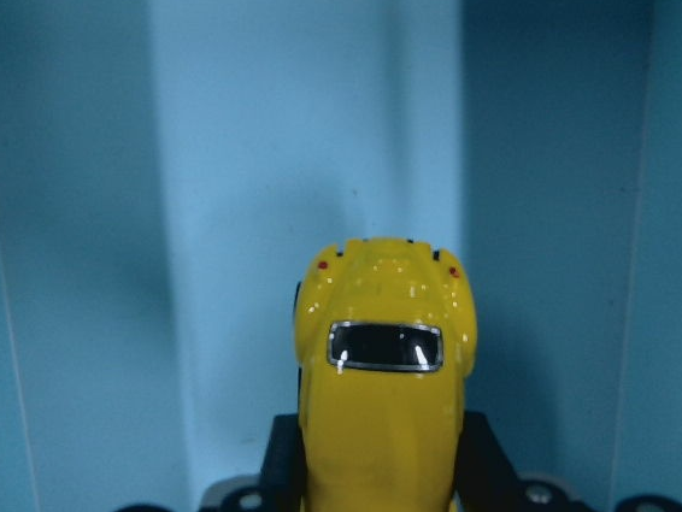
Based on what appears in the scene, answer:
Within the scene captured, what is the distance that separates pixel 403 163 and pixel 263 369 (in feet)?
0.288

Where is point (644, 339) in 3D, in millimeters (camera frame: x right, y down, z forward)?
(103, 28, 189)

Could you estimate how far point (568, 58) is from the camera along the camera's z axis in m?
0.175

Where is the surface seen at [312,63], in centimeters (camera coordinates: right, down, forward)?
(-0.9, -6.2, 17.6)

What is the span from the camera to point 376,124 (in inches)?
7.11

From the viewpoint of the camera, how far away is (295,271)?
192 millimetres

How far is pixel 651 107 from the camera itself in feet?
0.581

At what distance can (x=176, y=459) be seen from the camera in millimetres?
207

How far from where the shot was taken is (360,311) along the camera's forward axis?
0.448 feet

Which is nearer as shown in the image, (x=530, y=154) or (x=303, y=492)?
(x=303, y=492)

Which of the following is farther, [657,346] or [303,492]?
[657,346]

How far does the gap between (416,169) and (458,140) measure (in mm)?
17

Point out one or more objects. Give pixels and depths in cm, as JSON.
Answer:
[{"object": "car", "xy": [382, 366], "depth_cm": 13.4}]

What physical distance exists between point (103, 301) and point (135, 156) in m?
0.052

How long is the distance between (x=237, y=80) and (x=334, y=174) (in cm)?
4.3

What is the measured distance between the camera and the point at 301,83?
0.584 ft

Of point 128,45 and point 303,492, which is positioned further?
point 128,45

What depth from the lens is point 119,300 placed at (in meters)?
0.193
